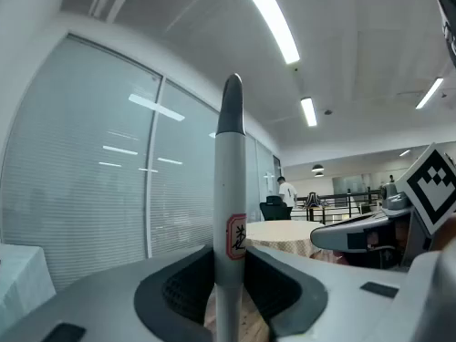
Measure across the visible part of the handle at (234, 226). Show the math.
Actual size ≈ 2.2 cm
Endpoints: (214, 226), (246, 227)
Apparent size = sqrt((246 - 214)^2 + (227 - 226)^2) = 32 px
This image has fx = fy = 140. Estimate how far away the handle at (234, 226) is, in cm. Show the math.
Depth = focal length * actual size / apparent size = 140 * 2.2 / 32 = 9.6 cm
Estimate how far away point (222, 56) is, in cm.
191.3
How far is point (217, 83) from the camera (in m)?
1.988
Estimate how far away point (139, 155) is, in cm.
102.3
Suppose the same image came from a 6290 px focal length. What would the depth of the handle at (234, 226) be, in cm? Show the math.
Depth = focal length * actual size / apparent size = 6290 * 2.2 / 32 = 432.4 cm
